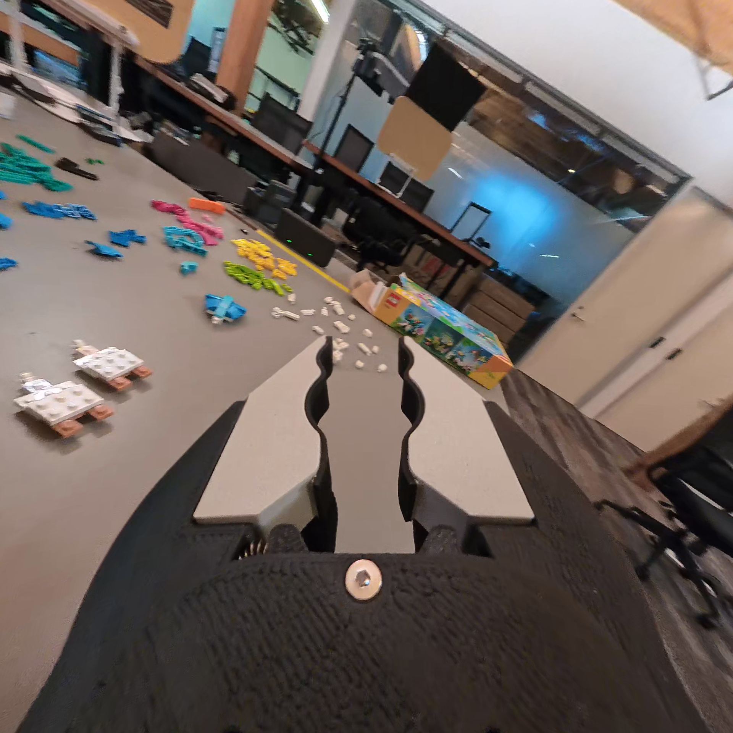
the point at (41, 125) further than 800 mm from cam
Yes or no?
no
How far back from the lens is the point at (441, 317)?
554 mm
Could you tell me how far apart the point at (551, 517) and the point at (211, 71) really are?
3806 mm
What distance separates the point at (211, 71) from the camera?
2589 mm
